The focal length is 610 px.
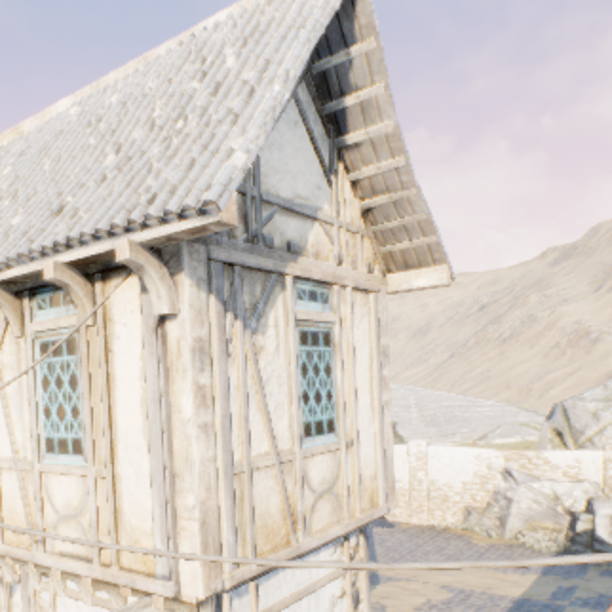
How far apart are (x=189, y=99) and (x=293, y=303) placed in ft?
7.38

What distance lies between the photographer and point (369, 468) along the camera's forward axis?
300 inches

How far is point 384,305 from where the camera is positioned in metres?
8.47

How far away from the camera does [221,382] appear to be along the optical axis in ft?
17.2

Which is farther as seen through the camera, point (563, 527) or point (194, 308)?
point (563, 527)

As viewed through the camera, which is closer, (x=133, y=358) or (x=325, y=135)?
(x=133, y=358)

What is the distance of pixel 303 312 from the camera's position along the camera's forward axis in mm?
6562

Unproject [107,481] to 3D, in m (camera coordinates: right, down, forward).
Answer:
(-1.82, 1.61, 5.21)

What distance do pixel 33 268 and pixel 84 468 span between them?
1931 millimetres

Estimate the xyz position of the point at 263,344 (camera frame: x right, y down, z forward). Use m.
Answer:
(-0.44, 0.40, 5.92)

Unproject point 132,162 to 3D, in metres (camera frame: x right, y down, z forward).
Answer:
(-1.65, -1.32, 5.79)

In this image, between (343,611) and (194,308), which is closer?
(194,308)

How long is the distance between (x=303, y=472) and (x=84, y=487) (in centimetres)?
226

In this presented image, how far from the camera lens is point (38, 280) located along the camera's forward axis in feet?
19.3

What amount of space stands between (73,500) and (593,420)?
841 inches

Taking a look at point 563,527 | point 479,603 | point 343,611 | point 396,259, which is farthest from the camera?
point 563,527

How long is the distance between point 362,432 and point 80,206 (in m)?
4.20

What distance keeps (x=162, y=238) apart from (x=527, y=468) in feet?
66.6

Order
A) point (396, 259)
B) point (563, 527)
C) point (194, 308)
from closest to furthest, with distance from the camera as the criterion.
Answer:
point (194, 308), point (396, 259), point (563, 527)

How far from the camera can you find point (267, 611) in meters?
5.73

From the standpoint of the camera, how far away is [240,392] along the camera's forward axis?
18.0 ft

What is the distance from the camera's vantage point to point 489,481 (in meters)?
22.5

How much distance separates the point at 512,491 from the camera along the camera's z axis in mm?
21645
